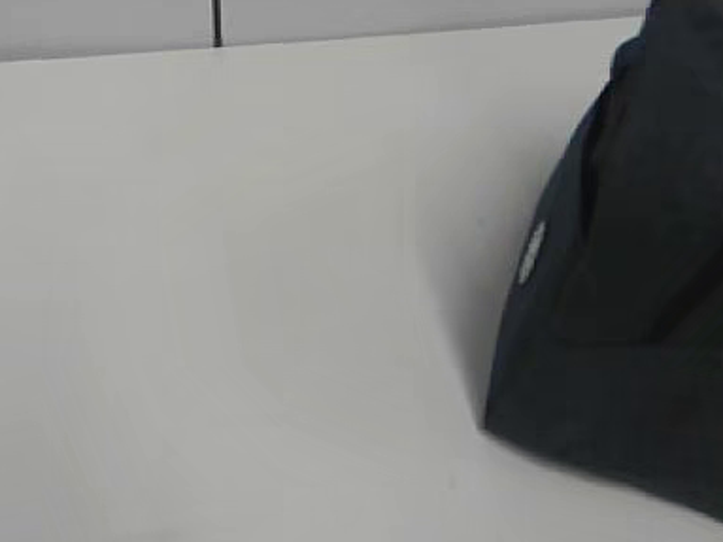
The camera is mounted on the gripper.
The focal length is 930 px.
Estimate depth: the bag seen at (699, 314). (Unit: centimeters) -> Around 38.4 centimeters.
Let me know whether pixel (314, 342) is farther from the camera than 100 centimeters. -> Nope.
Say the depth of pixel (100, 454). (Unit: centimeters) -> 43.1 centimeters from the camera.
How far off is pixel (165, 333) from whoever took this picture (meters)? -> 0.483 meters or so.
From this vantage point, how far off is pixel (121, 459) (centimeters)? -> Around 43.0 centimeters.
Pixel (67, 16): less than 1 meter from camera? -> Yep.
